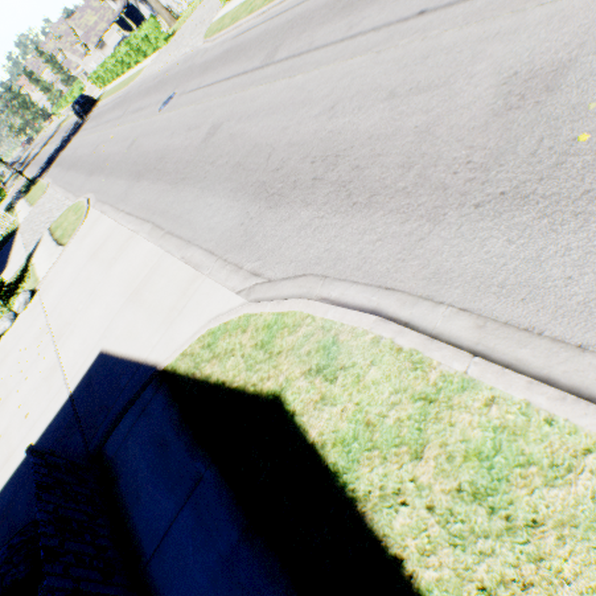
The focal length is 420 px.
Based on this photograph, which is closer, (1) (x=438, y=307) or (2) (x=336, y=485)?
(2) (x=336, y=485)

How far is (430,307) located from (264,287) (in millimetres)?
2341

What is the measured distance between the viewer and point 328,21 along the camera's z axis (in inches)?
373

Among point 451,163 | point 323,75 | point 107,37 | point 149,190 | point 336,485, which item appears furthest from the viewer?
point 107,37

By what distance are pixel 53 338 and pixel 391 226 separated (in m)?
8.87

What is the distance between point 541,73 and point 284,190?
11.7ft

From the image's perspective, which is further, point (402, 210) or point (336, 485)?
point (402, 210)

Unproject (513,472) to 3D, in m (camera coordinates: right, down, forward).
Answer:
(1.32, 1.06, 2.82)

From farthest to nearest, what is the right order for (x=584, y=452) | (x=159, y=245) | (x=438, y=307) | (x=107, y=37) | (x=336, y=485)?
(x=107, y=37)
(x=159, y=245)
(x=438, y=307)
(x=336, y=485)
(x=584, y=452)

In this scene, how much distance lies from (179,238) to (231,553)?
5.90 metres

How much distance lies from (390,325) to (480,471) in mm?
1373

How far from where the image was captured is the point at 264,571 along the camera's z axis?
11.5ft

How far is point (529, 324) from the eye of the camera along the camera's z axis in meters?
3.32

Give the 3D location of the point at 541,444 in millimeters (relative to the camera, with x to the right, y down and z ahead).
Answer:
(1481, 883, 2801)

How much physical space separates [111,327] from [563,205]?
290 inches

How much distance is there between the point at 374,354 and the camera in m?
3.88

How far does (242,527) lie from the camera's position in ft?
12.6

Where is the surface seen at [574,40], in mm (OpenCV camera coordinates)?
(2880, -2718, 4440)

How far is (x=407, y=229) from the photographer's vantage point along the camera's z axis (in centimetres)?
457

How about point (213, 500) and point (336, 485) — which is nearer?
point (336, 485)

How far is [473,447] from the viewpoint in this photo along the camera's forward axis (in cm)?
302

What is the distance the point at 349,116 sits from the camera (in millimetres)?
6515

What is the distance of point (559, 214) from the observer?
11.8 ft
